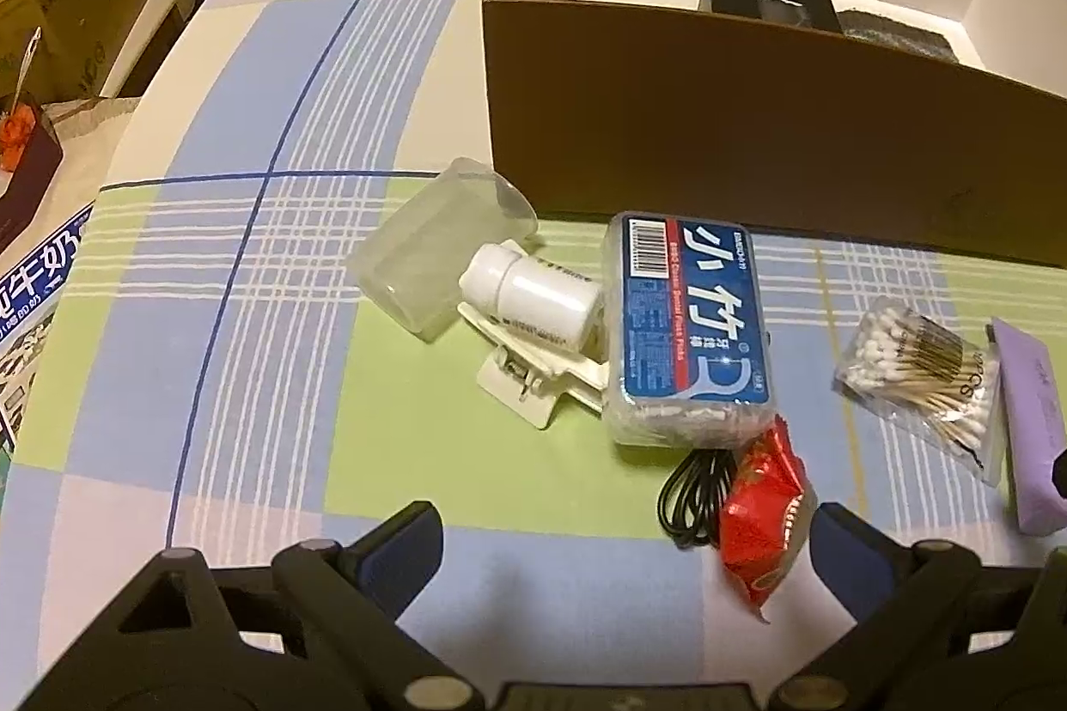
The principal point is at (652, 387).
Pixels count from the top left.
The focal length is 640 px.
**Question:** Relative to the camera, what is the 3D location of the dark pouch? Give three values in mm along the axes x forward, y left, z up.
**Answer:** (357, -179, 212)

**Question:** Using the camera axes x forward, y left, z up, what are the x, y, z coordinates of the blue floss pack in mm?
**Answer:** (213, -20, 11)

**Question:** Using a camera-centered coordinate system with x forward, y left, z up, where is the red packet, in mm?
**Answer:** (205, -45, -54)

**Question:** The camera defines the axes x forward, y left, z up. What's the position of the purple tube relative to it in mm?
**Answer:** (252, -186, -29)

**Question:** Measured from the camera, what are the coordinates of the white bottle along x forward, y left, z up? Please use mm.
**Answer:** (219, 32, 24)

